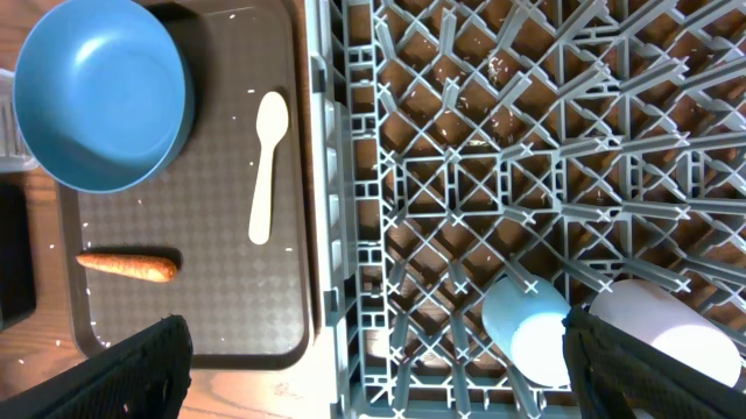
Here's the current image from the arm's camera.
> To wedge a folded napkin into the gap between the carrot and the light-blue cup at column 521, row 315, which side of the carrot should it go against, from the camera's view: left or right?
Right.
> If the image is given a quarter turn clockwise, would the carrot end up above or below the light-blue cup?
Above.
